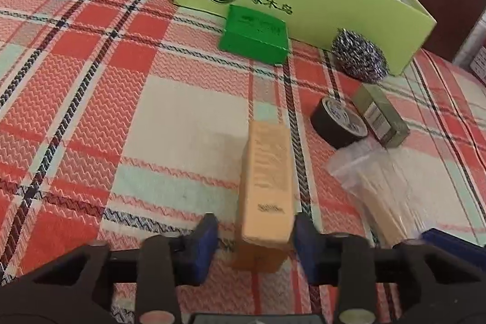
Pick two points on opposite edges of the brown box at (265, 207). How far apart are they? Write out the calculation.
Physical span ≈ 7.7 cm
Endpoints: (259, 271), (274, 123)
Apparent span = √((274 - 259)² + (271 - 123)²) = 149 px
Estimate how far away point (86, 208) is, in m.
0.152
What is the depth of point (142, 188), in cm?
17.3
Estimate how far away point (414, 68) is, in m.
0.424
